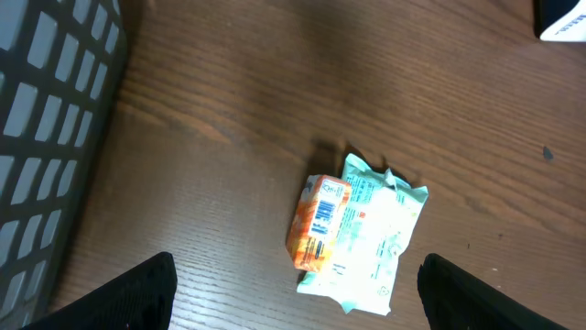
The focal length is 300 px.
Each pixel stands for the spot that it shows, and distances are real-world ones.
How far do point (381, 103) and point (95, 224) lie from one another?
28.6cm

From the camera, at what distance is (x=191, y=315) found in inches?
10.38

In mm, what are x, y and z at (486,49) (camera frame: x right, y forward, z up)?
(206, 316, 124)

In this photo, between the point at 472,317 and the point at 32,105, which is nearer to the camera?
the point at 472,317

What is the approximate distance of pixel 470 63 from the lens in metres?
0.312

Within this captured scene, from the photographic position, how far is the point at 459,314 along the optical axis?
74 millimetres

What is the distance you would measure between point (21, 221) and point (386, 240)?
258 millimetres

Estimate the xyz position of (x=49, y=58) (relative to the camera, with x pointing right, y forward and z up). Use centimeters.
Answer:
(-12.9, 15.4, 5.6)

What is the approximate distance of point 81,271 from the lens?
0.831ft

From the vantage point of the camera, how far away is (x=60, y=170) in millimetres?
195

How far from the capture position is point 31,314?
0.214 m

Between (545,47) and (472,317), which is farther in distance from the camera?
(545,47)

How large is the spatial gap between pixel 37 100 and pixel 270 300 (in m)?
0.228

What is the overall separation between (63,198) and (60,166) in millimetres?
32

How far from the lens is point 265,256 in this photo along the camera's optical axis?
0.275 metres

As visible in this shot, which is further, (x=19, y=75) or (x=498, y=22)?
(x=498, y=22)

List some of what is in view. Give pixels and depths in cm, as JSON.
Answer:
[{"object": "mint-green packet", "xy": [371, 233], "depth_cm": 25.9}, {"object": "small orange packet", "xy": [318, 223], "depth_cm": 23.0}]

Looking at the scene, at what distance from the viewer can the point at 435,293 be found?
0.278ft
